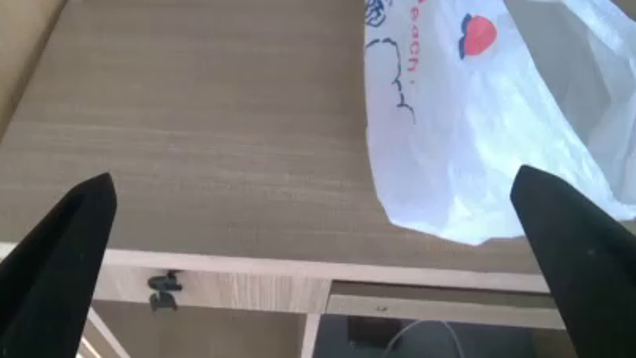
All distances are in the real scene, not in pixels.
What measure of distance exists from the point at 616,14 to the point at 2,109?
0.534 m

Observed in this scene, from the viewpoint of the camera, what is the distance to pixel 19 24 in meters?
0.501

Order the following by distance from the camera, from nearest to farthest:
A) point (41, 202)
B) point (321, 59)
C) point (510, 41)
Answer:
point (510, 41), point (41, 202), point (321, 59)

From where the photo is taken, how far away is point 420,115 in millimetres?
392

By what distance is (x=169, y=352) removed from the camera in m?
0.909

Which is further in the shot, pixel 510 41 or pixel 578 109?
pixel 578 109

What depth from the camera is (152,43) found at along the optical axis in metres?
0.546

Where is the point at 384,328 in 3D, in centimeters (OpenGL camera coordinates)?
(13.1, -31.4, -110.1)

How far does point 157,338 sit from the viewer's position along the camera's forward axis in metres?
0.899

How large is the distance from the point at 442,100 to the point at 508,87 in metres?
0.046

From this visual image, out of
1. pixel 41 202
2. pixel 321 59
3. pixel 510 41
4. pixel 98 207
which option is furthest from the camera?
pixel 321 59

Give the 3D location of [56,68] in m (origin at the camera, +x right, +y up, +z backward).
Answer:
(-0.266, 0.112, -0.512)

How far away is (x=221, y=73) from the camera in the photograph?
52.8 centimetres

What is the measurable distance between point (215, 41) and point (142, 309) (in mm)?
478

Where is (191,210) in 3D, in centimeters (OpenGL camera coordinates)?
(-10.6, -2.7, -42.6)

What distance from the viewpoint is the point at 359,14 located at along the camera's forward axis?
605 millimetres

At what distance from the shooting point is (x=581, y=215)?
4.27 inches

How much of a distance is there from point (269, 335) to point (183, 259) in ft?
1.946

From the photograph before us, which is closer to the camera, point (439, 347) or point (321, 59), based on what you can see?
point (321, 59)

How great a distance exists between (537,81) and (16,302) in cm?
31.7

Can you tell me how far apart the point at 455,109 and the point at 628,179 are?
0.139 m

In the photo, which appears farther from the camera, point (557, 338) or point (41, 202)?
point (557, 338)

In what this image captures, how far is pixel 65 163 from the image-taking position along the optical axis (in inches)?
17.44
